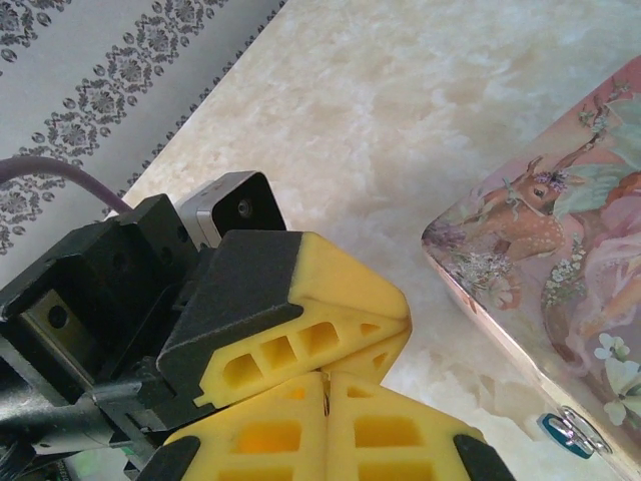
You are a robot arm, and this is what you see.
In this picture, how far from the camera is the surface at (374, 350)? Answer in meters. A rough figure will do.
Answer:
0.11 meters
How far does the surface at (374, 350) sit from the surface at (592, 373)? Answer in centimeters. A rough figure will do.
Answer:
12 centimeters
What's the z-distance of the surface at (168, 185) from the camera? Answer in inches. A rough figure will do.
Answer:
20 inches
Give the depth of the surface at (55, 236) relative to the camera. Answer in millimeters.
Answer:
571 millimeters
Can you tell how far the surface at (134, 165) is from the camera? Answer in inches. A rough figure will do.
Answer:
24 inches
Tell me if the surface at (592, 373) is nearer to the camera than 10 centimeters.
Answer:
No
